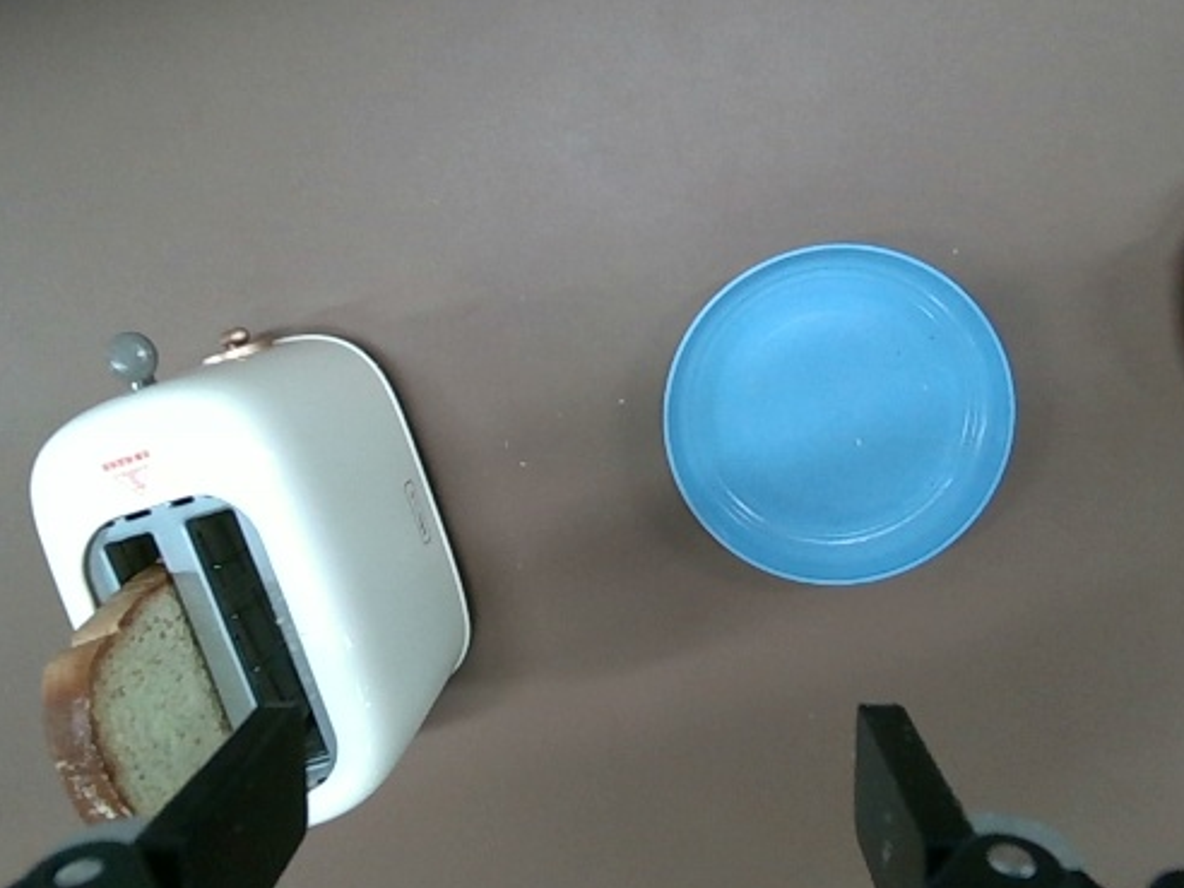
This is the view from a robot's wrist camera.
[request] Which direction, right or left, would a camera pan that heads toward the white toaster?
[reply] left
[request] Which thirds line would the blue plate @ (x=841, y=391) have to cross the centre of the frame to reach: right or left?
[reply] left
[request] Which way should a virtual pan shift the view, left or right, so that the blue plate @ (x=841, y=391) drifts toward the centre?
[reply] right
